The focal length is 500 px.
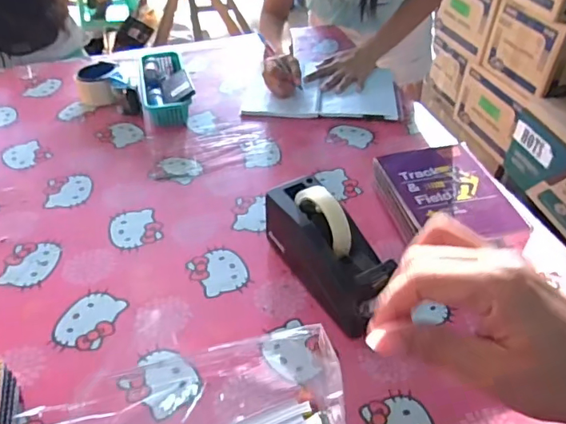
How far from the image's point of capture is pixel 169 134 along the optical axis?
931mm

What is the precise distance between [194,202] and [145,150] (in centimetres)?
17.6

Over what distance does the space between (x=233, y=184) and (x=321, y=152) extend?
17.8 cm

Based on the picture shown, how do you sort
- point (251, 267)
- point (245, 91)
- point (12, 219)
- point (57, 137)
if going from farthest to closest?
point (245, 91) → point (57, 137) → point (12, 219) → point (251, 267)

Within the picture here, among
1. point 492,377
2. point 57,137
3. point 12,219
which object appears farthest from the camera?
point 57,137

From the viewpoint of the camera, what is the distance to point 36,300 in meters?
0.650

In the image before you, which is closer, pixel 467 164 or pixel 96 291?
pixel 96 291

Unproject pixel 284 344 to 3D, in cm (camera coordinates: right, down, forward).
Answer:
(0.3, 15.8, 60.4)

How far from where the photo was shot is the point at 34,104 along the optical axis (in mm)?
1007

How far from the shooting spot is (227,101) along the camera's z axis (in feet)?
3.291

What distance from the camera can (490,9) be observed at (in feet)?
6.324

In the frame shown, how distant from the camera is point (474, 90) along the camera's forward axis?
2.125 meters

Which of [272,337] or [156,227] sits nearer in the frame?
[272,337]

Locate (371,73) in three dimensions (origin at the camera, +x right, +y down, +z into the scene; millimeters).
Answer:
(191, -301, 1080)

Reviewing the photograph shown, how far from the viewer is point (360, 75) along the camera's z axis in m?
1.075

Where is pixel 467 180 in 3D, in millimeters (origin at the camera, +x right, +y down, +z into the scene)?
(271, -46, 737)

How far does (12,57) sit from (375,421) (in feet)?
5.074

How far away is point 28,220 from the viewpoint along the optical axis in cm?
75.8

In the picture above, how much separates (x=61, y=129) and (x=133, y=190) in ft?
0.821

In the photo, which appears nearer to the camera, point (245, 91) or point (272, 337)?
point (272, 337)

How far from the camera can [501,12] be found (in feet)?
6.151

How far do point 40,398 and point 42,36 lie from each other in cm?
135.6

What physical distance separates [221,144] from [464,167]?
41.5 centimetres
